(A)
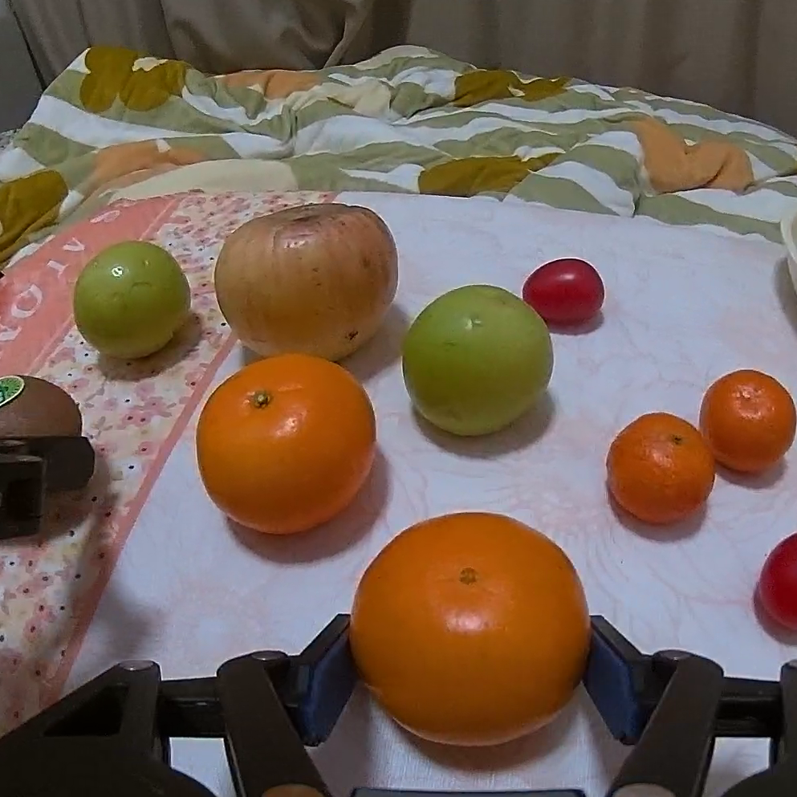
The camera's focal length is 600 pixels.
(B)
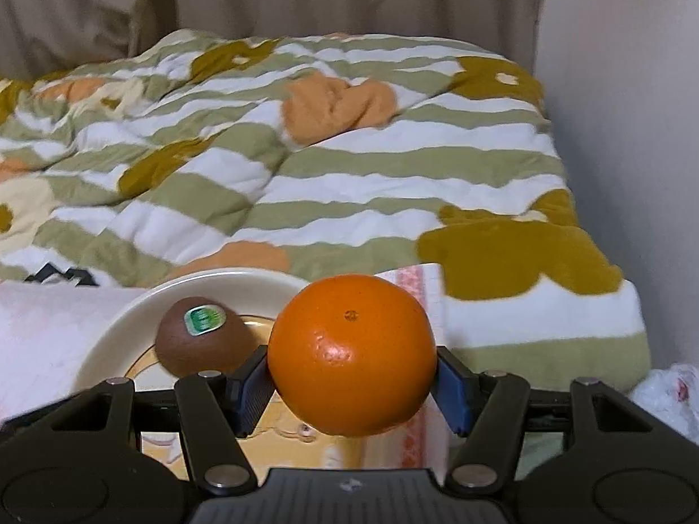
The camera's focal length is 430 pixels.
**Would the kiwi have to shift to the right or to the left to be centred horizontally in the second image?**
right

